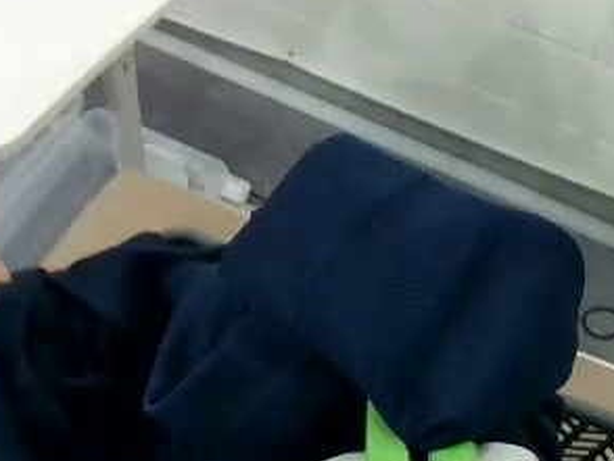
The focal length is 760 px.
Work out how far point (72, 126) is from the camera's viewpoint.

Approximately 1632 millimeters

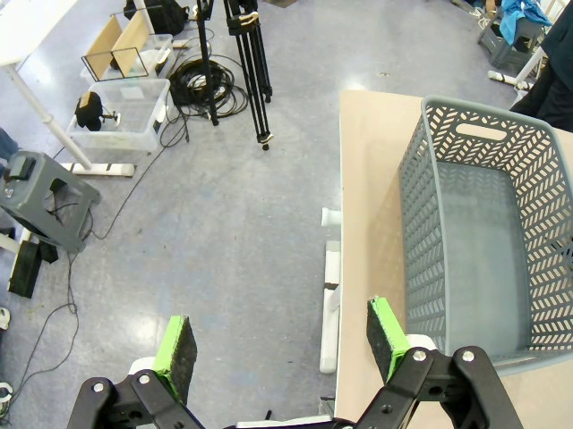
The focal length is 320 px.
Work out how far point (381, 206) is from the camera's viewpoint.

Approximately 419 millimeters

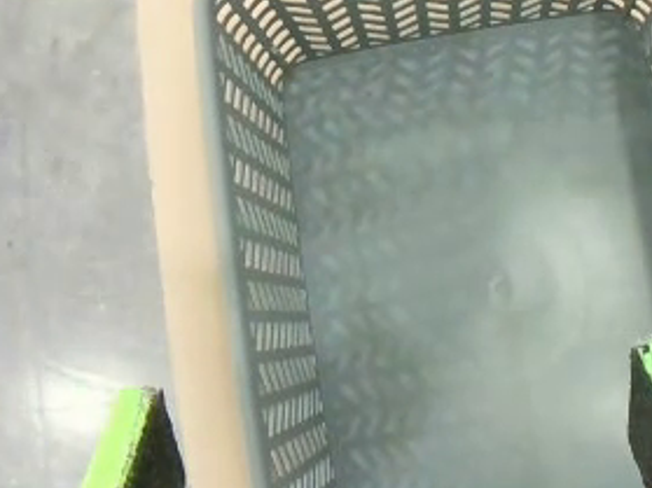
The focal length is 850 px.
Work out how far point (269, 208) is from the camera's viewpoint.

Approximately 399 millimeters

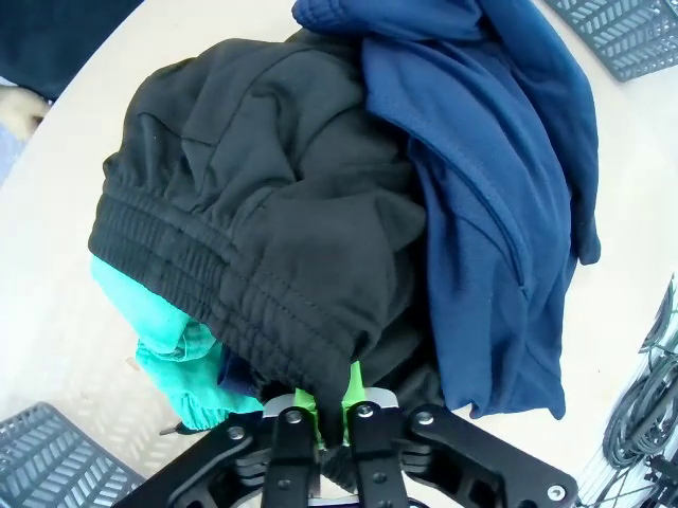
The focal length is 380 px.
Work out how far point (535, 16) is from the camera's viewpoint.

Approximately 138 millimeters

